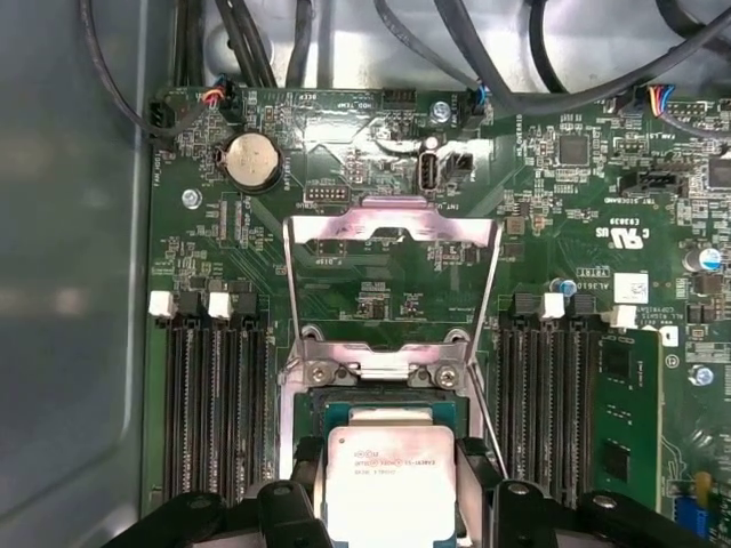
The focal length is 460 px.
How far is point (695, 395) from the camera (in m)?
0.17
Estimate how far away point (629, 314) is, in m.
0.15
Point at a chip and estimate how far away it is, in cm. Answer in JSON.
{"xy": [572, 145], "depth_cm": 17.3}
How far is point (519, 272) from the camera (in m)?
0.17
